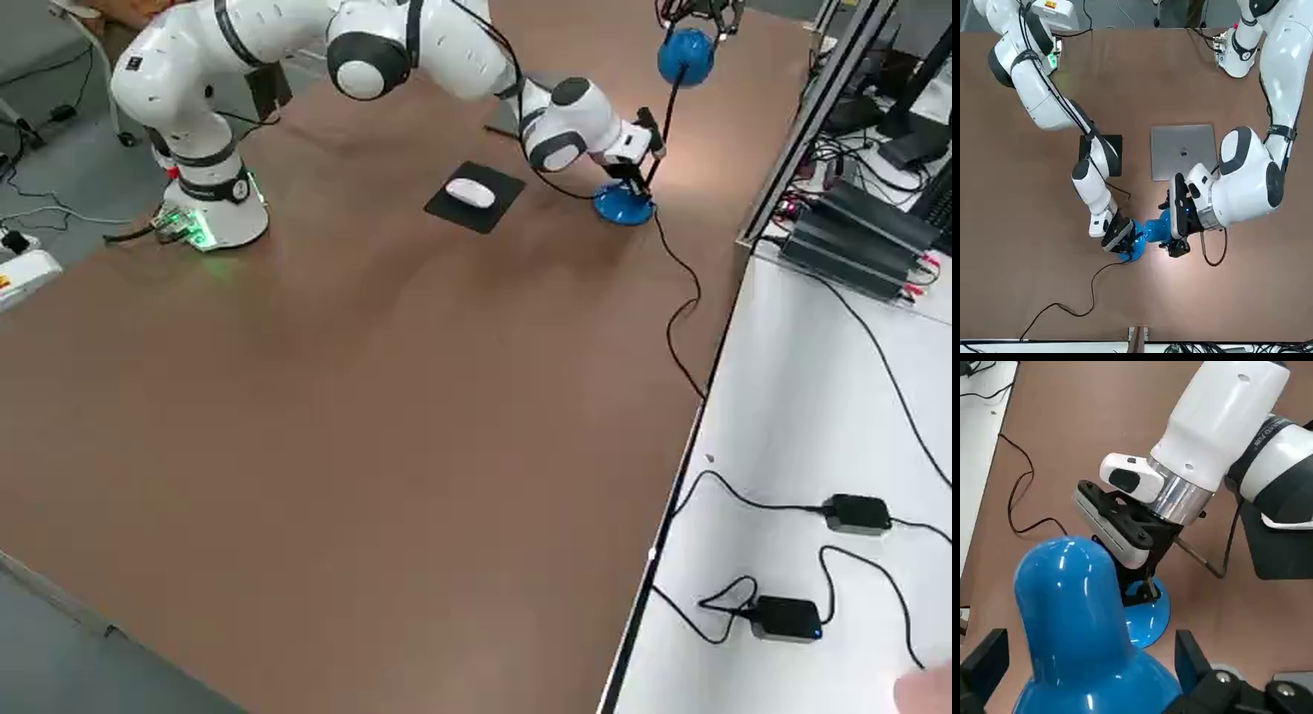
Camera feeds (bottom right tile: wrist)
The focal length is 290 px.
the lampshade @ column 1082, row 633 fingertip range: 20 millimetres
